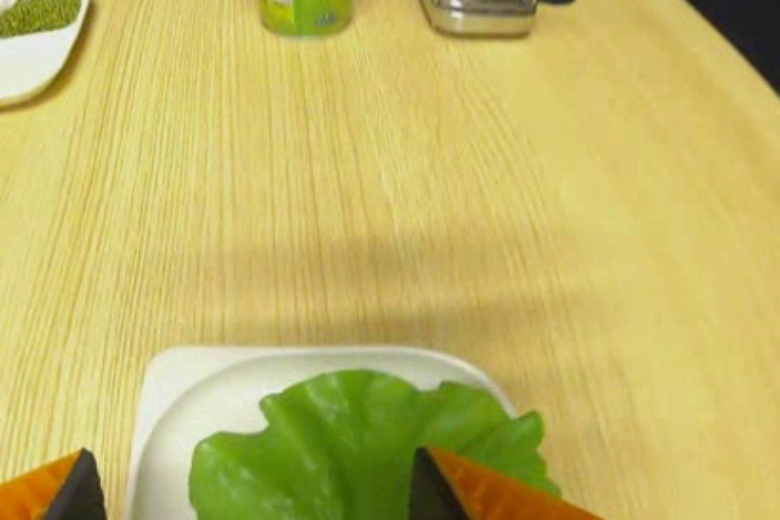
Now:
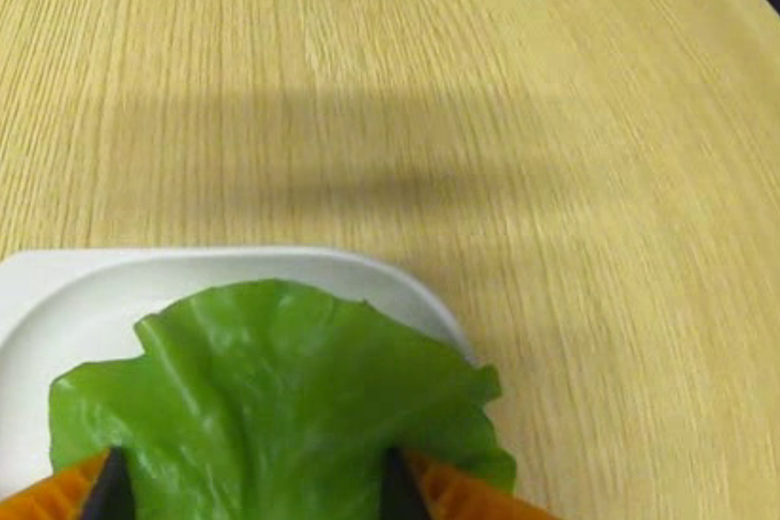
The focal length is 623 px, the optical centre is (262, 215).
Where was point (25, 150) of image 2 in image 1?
[161, 268]
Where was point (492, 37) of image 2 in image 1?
[530, 157]
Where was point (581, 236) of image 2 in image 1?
[607, 318]
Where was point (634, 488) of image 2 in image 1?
[655, 514]
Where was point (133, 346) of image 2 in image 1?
[259, 419]
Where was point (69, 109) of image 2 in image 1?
[193, 233]
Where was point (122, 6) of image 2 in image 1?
[226, 142]
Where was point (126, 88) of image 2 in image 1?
[239, 215]
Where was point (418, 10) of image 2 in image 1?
[469, 138]
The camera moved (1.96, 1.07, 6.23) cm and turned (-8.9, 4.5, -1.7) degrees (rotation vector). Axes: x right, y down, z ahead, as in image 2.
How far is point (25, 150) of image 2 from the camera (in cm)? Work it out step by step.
In image 1: (161, 268)
Lens distortion: too large to triangulate
Estimated depth ≈ 22.7 cm
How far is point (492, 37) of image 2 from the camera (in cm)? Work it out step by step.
In image 1: (530, 157)
Lens distortion: too large to triangulate
Estimated depth ≈ 25.9 cm
